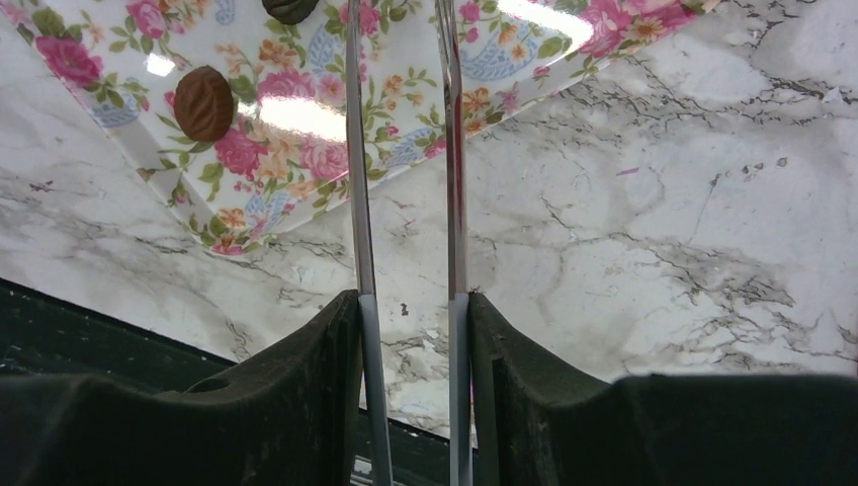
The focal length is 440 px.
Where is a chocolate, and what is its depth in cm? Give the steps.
Position in the image: (203, 106)
Edges: (203, 67), (203, 141)
Size in pixels = 141 − 67 = 74 px
Actual size ≈ 3.5 cm
Depth = focal length × actual size / size in pixels = 440 × 3.5 / 74 = 20.8 cm
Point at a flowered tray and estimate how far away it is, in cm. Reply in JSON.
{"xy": [242, 186], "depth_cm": 24.4}
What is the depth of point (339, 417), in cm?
10.5
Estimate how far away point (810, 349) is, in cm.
29.5
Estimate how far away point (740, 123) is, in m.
0.229
